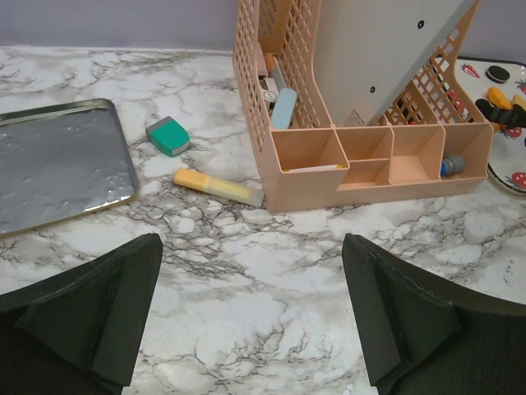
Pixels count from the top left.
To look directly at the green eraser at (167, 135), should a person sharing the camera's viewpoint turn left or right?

left

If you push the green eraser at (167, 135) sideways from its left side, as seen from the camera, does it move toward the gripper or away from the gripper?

toward the gripper

